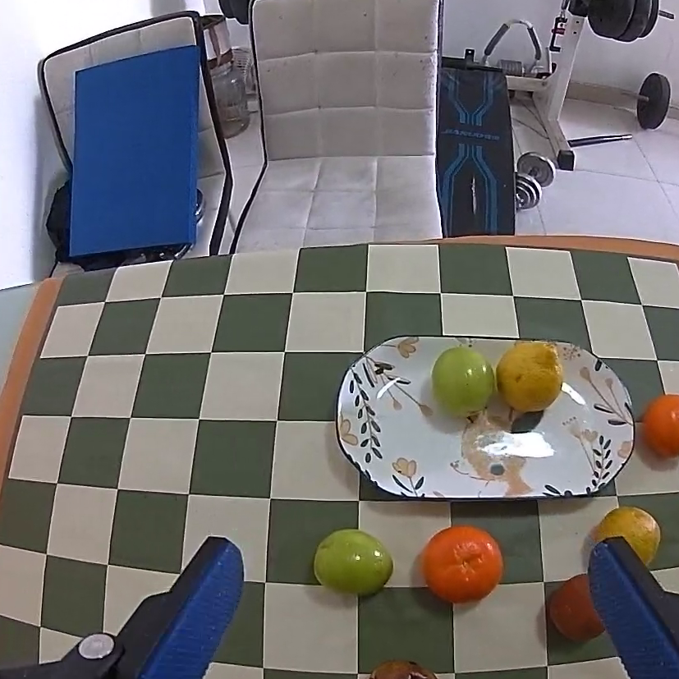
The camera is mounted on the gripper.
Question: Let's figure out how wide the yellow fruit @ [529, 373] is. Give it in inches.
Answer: 2.2

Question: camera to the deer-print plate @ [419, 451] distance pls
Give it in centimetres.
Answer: 44.1

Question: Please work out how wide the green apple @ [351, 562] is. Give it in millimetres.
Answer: 60

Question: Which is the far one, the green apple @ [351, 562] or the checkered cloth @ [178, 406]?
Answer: checkered cloth

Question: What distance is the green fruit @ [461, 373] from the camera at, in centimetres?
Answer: 42.2

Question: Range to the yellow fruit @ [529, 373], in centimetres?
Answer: 41.7

